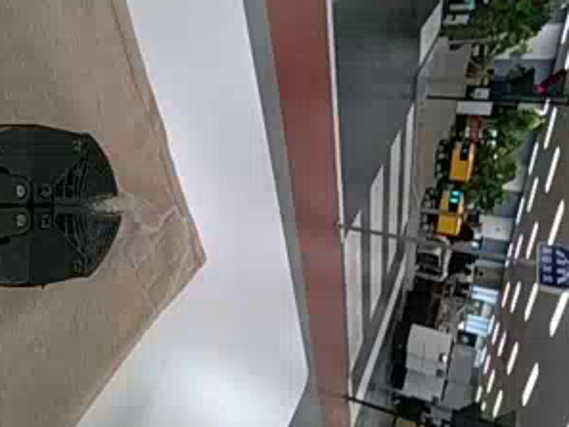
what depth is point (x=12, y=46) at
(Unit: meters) 0.24 m
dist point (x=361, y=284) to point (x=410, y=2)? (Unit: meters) 3.47 m
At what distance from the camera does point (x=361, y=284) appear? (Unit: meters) 4.99 m
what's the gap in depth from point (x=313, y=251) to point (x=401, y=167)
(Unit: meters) 2.68 m
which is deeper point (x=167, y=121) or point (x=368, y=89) Point (x=368, y=89)
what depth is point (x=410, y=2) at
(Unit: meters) 5.08 m
